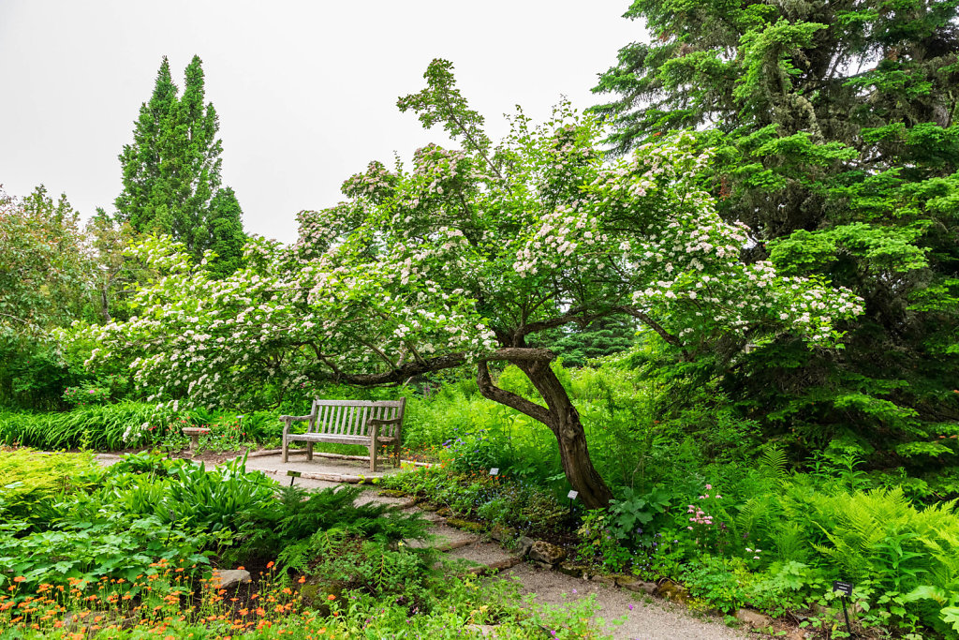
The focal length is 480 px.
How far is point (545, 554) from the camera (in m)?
4.703
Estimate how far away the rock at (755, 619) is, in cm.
345.7
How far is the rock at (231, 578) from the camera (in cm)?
351.0
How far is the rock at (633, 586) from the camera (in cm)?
415.6
